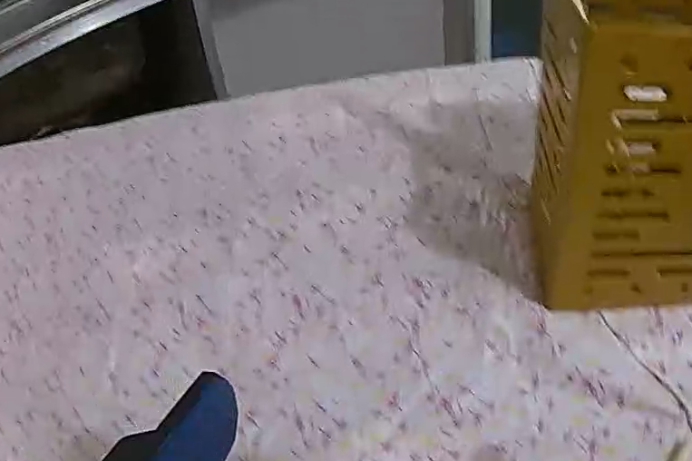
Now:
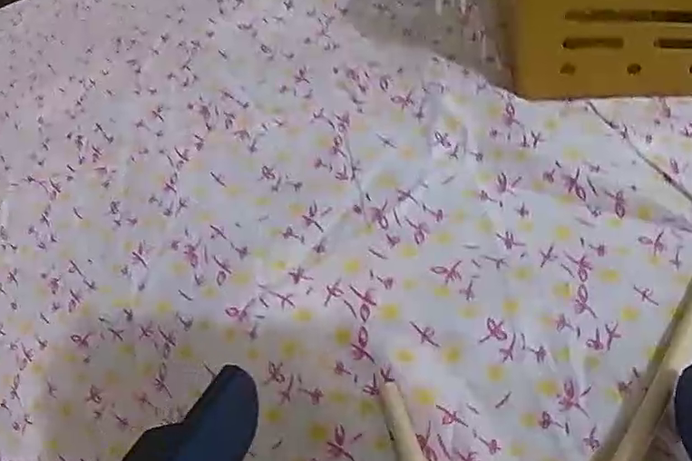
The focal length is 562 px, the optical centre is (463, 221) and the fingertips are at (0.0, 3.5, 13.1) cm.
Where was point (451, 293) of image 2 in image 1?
out of view
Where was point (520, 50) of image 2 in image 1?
[551, 275]
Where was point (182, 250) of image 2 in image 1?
[291, 418]
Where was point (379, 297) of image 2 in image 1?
out of view
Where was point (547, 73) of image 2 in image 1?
[571, 293]
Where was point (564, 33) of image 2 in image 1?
[587, 267]
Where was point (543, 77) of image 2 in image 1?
[568, 296]
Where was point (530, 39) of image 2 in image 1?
[560, 270]
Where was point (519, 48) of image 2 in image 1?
[550, 273]
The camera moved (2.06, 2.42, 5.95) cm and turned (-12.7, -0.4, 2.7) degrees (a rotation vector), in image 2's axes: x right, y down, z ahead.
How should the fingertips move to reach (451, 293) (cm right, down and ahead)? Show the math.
Match in image 1: out of view, so can't triangulate
Depth: about 14.0 cm
Right of the camera = (x - centre x) * depth / focal length = (451 - 463) * 14.0 / 562 = -0.3 cm
Down from the camera = (y - centre y) * depth / focal length = (293 - 221) * 14.0 / 562 = 1.8 cm
From the fingertips = (right, down, depth) - fingertips = (-0.3, 1.8, 14.0) - (0.0, 3.5, 13.1) = (-0.3, -1.7, 0.9) cm
Would the fingertips close on that exact spot? maybe
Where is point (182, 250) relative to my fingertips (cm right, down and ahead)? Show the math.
Match in image 1: (291, 418)
Lens distortion: too large to triangulate
Depth: about 15.0 cm
Right of the camera: about -8.2 cm
Down from the camera: about 0.9 cm
From the fingertips = (right, down, depth) - fingertips = (-8.2, 0.9, 15.0) - (0.0, 3.5, 13.1) = (-8.2, -2.6, 1.9) cm
Would the fingertips close on that exact spot? no
